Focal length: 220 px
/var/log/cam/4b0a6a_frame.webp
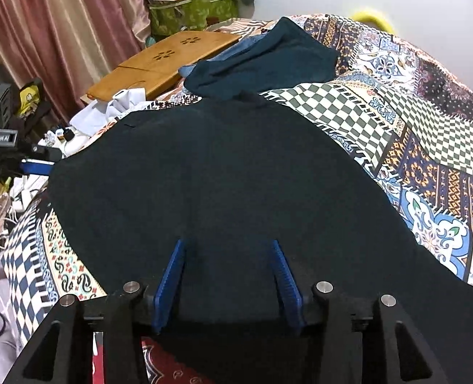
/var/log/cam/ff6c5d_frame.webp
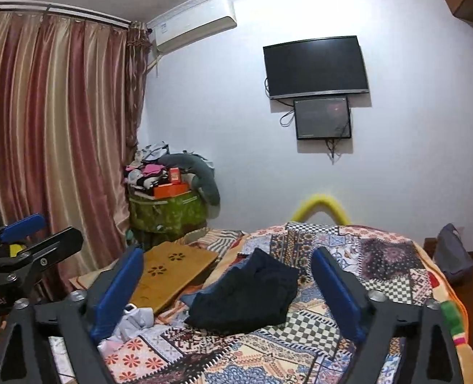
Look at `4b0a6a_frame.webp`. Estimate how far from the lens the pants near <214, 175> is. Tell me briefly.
It's about 172 mm away.

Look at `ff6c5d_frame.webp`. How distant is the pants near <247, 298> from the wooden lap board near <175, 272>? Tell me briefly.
That's roughly 365 mm.

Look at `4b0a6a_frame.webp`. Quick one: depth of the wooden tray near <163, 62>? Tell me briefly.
It's about 593 mm away.

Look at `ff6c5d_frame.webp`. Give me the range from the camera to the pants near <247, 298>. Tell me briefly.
About 591 mm.

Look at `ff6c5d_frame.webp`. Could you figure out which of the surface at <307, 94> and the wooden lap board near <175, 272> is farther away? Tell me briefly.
The surface at <307, 94> sits farther back.

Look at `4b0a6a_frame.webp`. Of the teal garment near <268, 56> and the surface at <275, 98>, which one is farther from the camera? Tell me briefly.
The farther one is the teal garment near <268, 56>.

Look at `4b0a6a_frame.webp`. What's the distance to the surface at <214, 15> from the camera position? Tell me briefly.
It's 1169 mm away.

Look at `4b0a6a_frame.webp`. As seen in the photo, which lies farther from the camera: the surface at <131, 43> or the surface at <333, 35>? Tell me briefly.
It would be the surface at <131, 43>.

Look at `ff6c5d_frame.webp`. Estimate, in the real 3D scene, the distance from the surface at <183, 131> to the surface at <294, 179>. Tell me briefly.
That's roughly 1071 mm.

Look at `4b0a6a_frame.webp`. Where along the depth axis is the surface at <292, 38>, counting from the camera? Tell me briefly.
Estimated at 433 mm.

